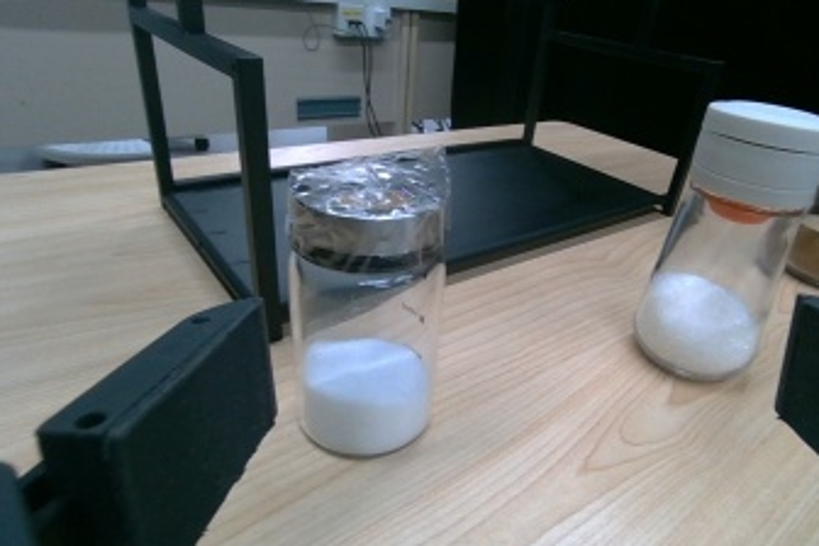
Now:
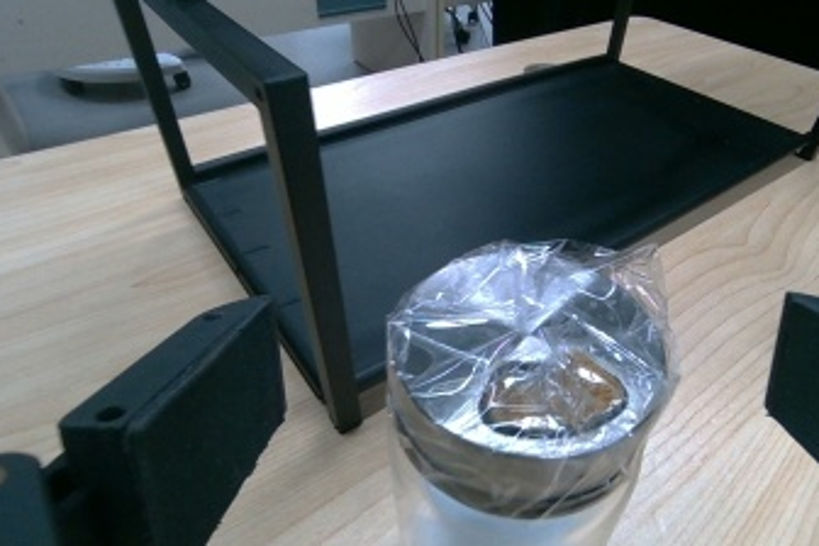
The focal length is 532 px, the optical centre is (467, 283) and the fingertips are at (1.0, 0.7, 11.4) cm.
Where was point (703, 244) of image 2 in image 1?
[571, 258]
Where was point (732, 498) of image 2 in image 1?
[551, 393]
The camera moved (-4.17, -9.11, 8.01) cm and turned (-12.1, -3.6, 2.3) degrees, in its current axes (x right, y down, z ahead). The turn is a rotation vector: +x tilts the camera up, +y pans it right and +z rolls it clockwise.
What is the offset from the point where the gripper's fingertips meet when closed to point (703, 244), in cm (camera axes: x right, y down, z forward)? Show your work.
Same point in image 1: (571, 258)
Lens distortion: small
Corrected for the turn = (571, 258) rotated by (12.1, 3.6, -2.3) degrees = (607, 136)
Shift in y = 136 - 244 = -108 px
Pixels from centre = 136 - 283 = -147 px
Depth = (focal length * move down - pixels from centre * move ahead) / shift = (532 * (-9.11) - (-147) * 8.01) / (-108) = (-4846.52 - (-1177.47)) / (-108) = -3669.05 / (-108) = 34.0 cm
Right of the camera = (x - centre x) * depth / focal length = (703 - 467) * 34.0 / 532 = 15.1 cm
Down from the camera = (y - centre y) * depth / focal length = (244 - 283) * 34.0 / 532 = -2.5 cm
Offset = (right, down, depth) - fingertips = (15.1, -2.5, 34.0) - (1.0, 0.7, 11.4) = (14.1, -3.2, 22.6) cm
Between the fingers? no
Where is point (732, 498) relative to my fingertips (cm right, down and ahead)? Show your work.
Same point in image 1: (551, 393)
Lens distortion: small
Corrected for the turn = (551, 393) rotated by (12.1, 3.6, -2.3) degrees = (586, 276)
Shift in y = 276 - 498 = -222 px
Pixels from centre = 276 - 283 = -7 px
Depth = (focal length * move down - pixels from centre * move ahead) / shift = (532 * (-9.11) - (-7) * 8.01) / (-222) = (-4846.52 - (-56.07)) / (-222) = -4790.45 / (-222) = 21.6 cm
Right of the camera ≈ 10.9 cm
Down from the camera ≈ 8.8 cm
Offset = (right, down, depth) - fingertips = (10.9, 8.8, 21.6) - (1.0, 0.7, 11.4) = (9.9, 8.1, 10.2) cm
Between the fingers? no
